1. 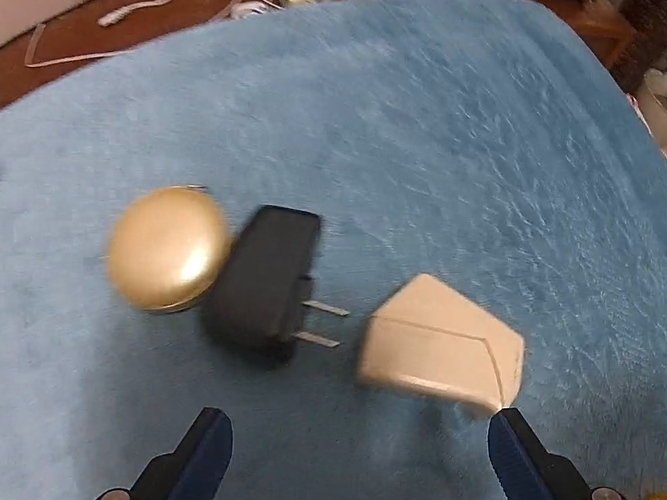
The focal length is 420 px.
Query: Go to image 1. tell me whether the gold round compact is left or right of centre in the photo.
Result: left
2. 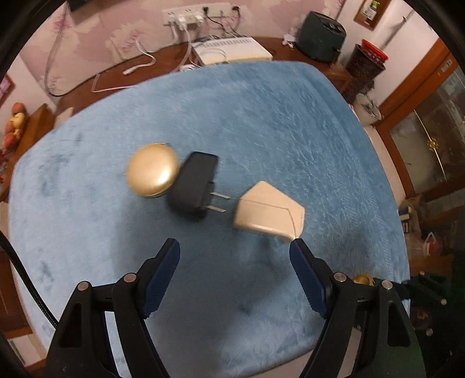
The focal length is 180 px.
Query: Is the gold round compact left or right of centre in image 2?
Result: left
